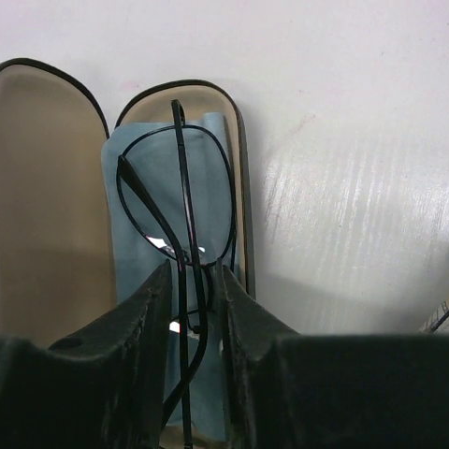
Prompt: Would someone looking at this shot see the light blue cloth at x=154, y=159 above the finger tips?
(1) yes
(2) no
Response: 1

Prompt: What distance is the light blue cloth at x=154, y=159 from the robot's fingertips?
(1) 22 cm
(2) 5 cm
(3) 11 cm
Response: 2

